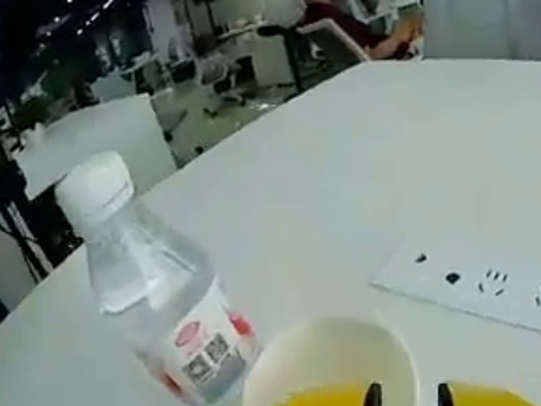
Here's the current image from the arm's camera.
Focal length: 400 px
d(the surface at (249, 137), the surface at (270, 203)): 26.1 centimetres.
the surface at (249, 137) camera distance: 69.5 centimetres.
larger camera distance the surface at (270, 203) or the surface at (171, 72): The surface at (171, 72).
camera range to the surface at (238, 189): 52.8 centimetres.
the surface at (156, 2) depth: 486.4 centimetres.
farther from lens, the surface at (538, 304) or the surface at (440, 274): The surface at (440, 274).
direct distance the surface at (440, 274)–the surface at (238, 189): 31.3 centimetres.
